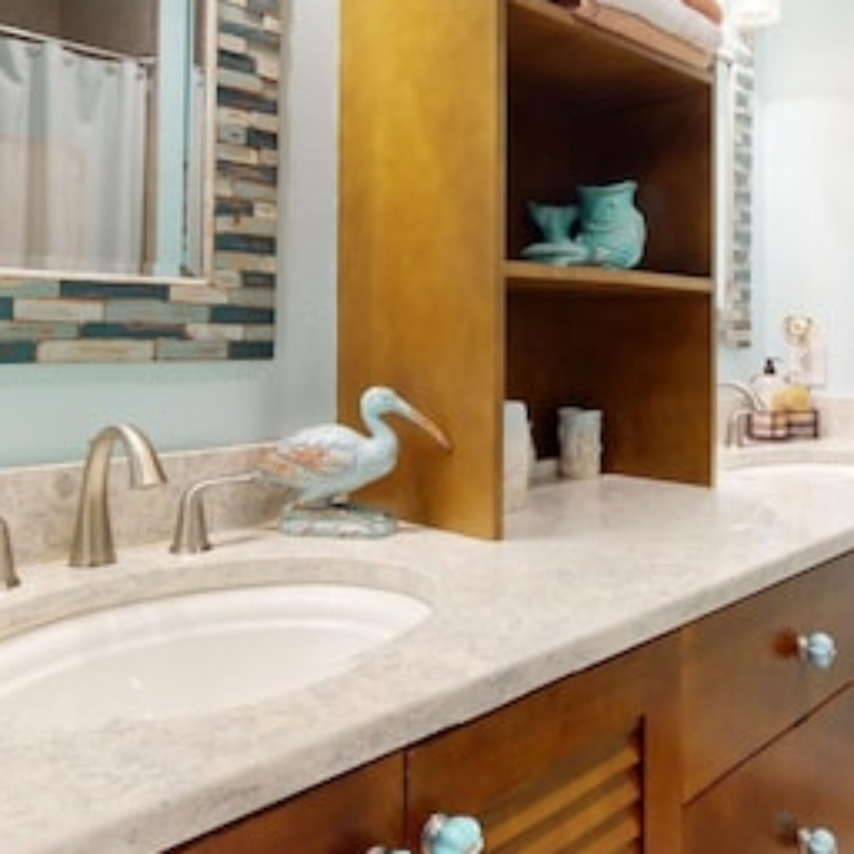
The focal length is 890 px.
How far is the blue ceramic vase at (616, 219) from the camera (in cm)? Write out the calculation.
Edges: (612, 182), (612, 268)
Physical size ≈ 13.1 cm
Apparent size = 268 − 182 = 86 px
Distance from the camera = focal length × physical size ÷ apparent size = 890 × 13.1 ÷ 86 = 135.6 cm
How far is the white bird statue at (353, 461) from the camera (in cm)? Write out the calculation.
Edges: (280, 528), (444, 432)
Physical size ≈ 22.8 cm
Apparent size = √((444 − 280)² + (528 − 432)²) = 190 px
Distance from the camera = focal length × physical size ÷ apparent size = 890 × 22.8 ÷ 190 = 106.8 cm
